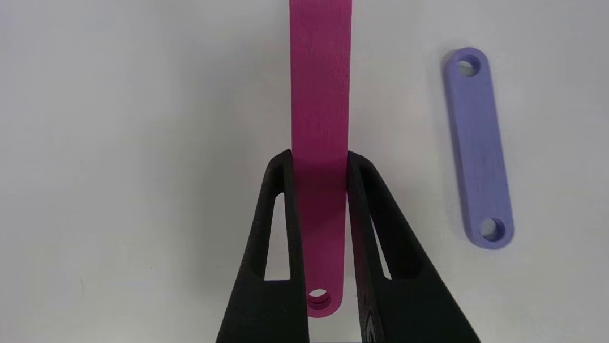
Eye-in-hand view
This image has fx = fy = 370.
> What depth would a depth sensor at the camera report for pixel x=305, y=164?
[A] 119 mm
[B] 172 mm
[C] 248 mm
[A] 119 mm
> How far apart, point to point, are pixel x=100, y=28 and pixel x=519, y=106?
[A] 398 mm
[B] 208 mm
[B] 208 mm
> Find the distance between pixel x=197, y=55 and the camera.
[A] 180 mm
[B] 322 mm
[A] 180 mm
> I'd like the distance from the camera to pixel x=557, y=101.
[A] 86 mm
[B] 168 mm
[B] 168 mm
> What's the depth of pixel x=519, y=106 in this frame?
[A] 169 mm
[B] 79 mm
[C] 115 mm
[A] 169 mm
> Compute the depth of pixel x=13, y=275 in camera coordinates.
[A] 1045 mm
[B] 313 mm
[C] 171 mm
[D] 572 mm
[C] 171 mm
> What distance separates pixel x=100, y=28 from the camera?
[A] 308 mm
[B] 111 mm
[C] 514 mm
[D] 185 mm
[D] 185 mm
